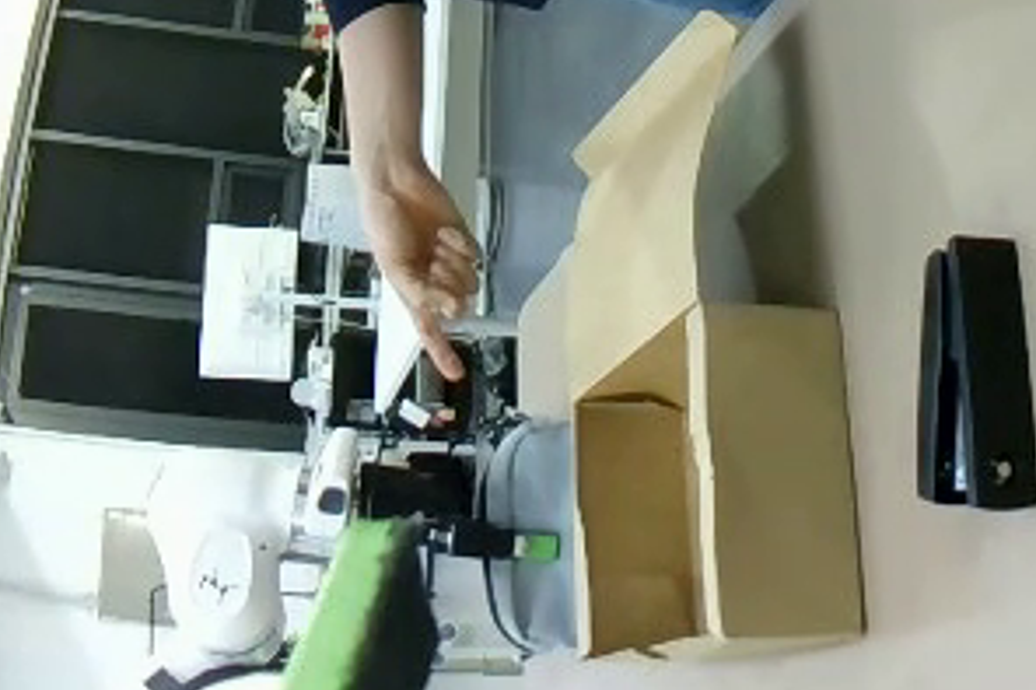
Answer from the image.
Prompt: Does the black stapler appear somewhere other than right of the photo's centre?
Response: No.

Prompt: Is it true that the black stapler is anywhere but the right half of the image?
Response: No.

